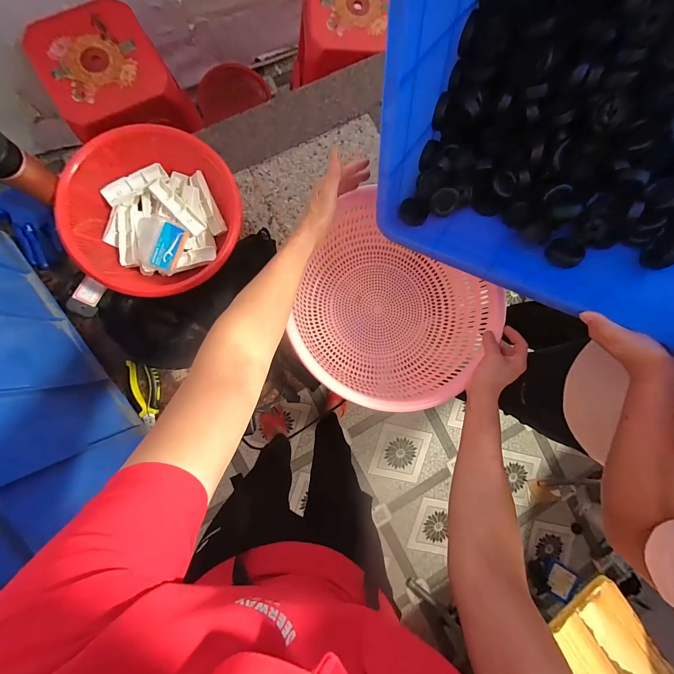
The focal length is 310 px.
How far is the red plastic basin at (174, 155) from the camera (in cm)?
57.2
